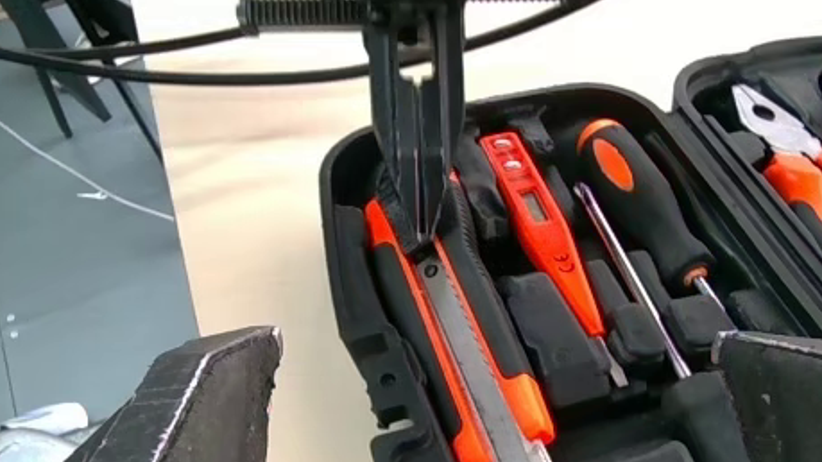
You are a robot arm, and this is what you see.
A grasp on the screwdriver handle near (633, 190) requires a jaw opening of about 23 mm.
